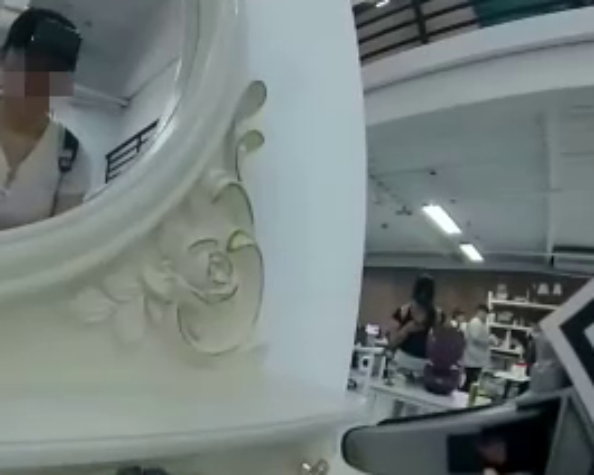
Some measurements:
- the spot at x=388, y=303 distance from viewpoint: 5.15 meters
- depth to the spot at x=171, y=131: 0.29 meters
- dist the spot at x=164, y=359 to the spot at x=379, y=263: 5.29 meters
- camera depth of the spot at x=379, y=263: 5.39 meters
